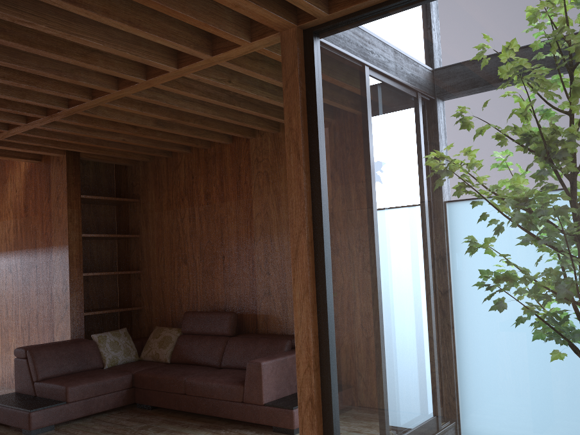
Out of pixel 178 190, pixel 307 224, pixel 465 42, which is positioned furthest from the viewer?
pixel 178 190

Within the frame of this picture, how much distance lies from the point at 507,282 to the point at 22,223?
515cm

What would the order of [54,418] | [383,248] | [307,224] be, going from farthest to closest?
1. [54,418]
2. [307,224]
3. [383,248]

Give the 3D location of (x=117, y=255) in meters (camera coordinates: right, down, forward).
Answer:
(-1.91, 0.41, 6.27)

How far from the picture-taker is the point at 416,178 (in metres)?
2.46

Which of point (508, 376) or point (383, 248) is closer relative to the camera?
point (508, 376)

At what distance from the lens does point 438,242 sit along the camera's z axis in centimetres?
239

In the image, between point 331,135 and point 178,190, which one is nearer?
point 331,135

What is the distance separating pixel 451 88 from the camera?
2.38 m

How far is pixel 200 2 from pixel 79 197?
334cm

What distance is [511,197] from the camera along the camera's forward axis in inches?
87.3

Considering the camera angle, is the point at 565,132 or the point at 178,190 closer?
the point at 565,132

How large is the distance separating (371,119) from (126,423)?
308cm

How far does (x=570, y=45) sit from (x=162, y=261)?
452 centimetres

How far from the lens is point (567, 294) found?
81.9 inches

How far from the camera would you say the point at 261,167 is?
16.6 feet

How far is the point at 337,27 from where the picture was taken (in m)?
2.74

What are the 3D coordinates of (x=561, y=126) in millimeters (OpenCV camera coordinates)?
(1009, -339, 2118)

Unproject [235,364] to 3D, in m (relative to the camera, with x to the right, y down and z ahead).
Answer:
(-0.45, 1.20, 4.65)

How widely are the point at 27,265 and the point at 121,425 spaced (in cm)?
234

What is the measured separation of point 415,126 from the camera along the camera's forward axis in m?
2.47

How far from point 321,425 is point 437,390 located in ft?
2.00

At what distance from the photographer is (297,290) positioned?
2719mm
